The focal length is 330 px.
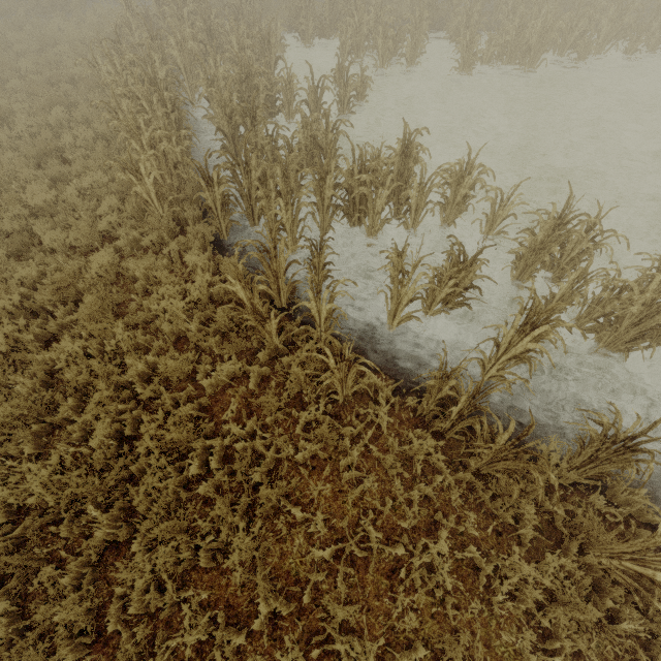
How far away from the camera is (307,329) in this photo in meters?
5.72

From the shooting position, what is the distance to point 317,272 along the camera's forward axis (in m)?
6.14

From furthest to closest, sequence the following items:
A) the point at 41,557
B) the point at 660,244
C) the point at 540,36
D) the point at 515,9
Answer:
the point at 515,9 > the point at 540,36 > the point at 660,244 > the point at 41,557

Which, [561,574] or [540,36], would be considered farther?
[540,36]

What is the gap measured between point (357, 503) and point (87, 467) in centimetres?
362

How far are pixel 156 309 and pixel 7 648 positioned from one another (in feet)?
15.0

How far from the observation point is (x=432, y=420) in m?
4.80

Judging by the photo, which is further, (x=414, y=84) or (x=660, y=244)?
(x=414, y=84)

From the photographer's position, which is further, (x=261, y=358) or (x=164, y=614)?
(x=261, y=358)

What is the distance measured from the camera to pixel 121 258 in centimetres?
700

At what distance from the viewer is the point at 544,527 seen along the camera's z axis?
13.7 feet

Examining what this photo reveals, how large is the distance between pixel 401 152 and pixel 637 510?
6.81 meters

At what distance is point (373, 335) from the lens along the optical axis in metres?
5.85

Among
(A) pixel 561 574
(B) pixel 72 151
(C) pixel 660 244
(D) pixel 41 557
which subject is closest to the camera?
(A) pixel 561 574

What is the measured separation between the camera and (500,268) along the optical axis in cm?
691

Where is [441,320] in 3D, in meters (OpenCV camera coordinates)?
(2.05, -0.18, 6.10)

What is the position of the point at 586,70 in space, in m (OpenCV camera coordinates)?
(8.70, -8.84, 11.24)

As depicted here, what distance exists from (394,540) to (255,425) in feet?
7.98

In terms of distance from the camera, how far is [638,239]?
7.36 metres

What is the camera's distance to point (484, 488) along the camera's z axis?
4125 mm

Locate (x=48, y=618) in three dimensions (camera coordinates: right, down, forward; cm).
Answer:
(-318, 324, 372)

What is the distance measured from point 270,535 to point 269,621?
0.85 m

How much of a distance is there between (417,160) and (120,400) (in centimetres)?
661
